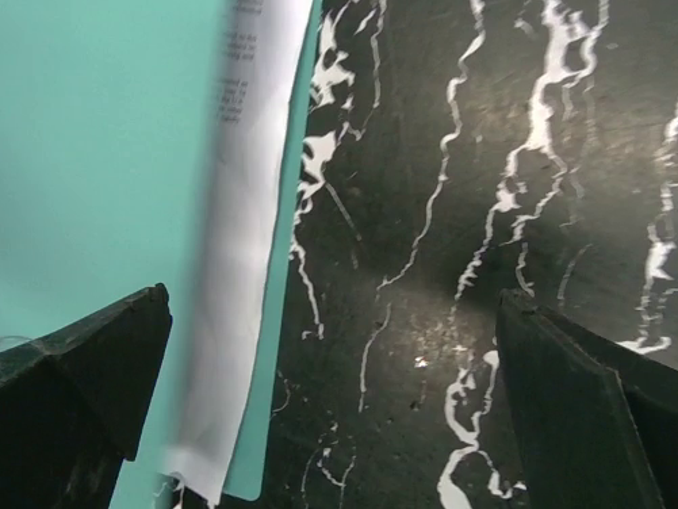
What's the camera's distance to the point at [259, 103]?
Roughly 274 mm.

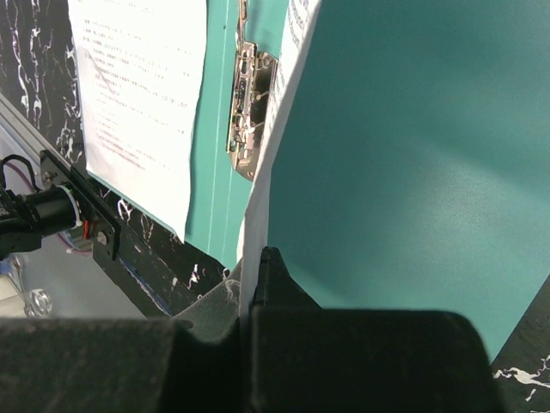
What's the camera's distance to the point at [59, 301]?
Roughly 753 mm.

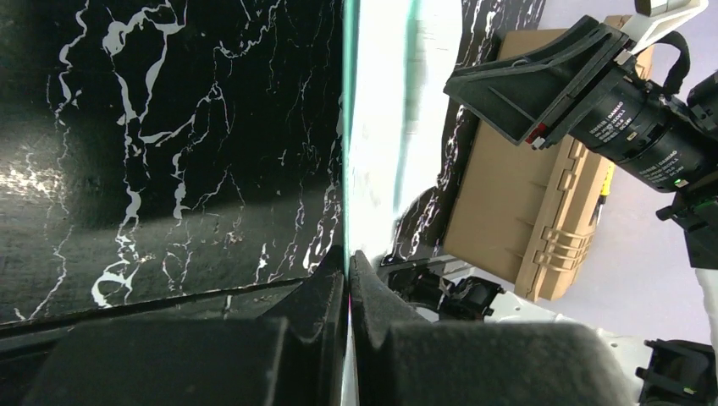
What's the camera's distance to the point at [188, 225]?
Roughly 293 mm.

